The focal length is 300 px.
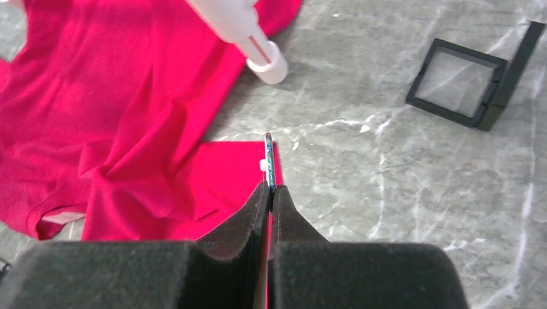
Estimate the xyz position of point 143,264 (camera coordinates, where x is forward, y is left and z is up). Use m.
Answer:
(0.033, 0.014, -0.012)

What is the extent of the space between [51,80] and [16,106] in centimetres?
6.0

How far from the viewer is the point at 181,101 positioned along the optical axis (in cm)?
35.9

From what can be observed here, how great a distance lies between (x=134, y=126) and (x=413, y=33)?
0.338m

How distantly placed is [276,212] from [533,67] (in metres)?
0.313

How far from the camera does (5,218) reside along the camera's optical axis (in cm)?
42.9

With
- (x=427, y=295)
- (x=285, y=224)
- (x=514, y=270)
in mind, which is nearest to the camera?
(x=427, y=295)

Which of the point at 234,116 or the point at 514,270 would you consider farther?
the point at 234,116

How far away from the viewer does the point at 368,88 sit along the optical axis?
1.025 feet

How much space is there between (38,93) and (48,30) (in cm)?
9.5

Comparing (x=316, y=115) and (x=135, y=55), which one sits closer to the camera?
(x=316, y=115)

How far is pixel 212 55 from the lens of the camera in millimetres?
338

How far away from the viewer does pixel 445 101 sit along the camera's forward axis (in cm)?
28.7

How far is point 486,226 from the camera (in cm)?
26.7

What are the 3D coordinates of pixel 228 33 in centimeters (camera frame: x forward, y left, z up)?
(21.8, 3.3, 8.8)

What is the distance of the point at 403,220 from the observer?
0.288 metres

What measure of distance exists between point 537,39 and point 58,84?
549 mm

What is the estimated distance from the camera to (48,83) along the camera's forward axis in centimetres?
43.8

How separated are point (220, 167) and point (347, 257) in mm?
323

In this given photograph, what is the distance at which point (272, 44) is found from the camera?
0.948 feet

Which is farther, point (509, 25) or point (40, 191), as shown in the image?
point (40, 191)

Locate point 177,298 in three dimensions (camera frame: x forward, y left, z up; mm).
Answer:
(31, 10, -15)

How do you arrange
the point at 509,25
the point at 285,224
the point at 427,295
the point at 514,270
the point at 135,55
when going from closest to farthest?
the point at 427,295 < the point at 285,224 < the point at 514,270 < the point at 509,25 < the point at 135,55
